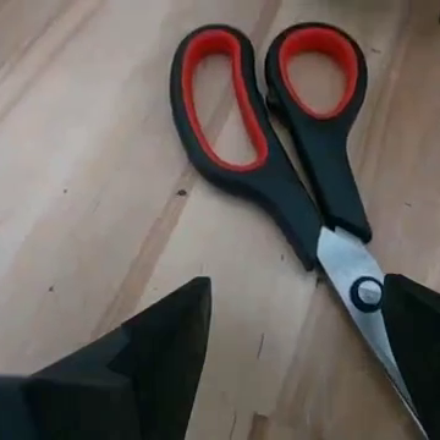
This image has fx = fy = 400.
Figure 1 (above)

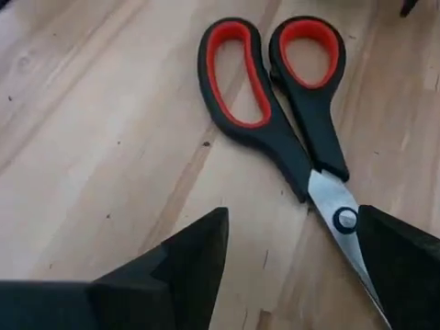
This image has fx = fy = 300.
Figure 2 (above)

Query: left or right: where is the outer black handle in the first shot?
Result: Right.
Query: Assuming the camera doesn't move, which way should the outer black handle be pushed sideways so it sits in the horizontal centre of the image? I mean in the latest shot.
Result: Left.
